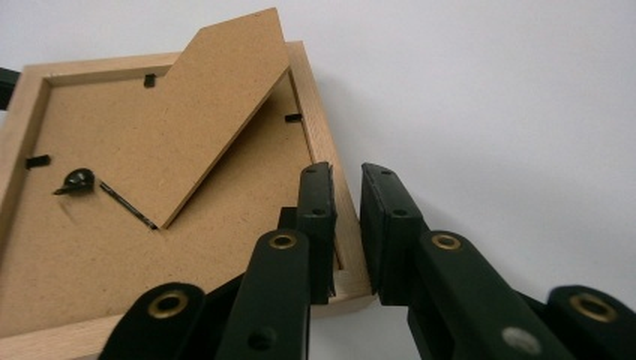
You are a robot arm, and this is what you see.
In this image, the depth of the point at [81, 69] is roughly 125 mm.
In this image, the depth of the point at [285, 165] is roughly 116 mm.
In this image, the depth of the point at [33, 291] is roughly 89 mm.
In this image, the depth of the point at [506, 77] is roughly 155 mm.
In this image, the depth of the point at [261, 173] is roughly 114 mm.
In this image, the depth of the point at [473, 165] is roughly 138 mm.
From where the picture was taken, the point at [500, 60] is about 160 mm away.
